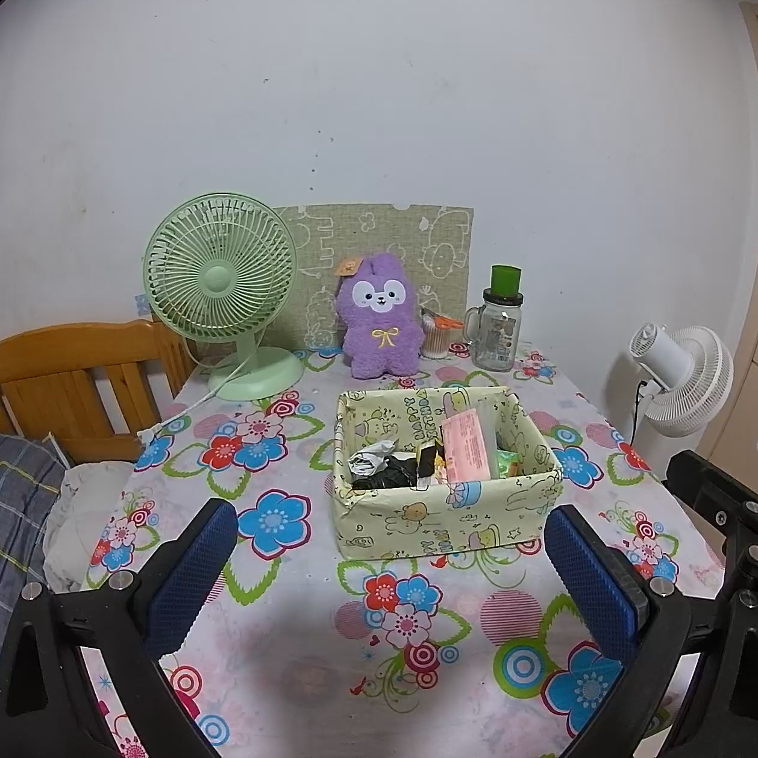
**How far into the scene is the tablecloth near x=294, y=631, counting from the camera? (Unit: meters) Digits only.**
0.257

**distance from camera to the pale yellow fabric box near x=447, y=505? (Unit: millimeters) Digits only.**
277

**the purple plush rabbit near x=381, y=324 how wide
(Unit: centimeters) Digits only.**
13.3

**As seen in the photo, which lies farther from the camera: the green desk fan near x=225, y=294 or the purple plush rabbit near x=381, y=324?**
purple plush rabbit

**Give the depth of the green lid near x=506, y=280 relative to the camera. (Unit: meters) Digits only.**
0.577

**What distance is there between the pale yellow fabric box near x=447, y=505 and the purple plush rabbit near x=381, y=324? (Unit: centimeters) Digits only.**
38.4

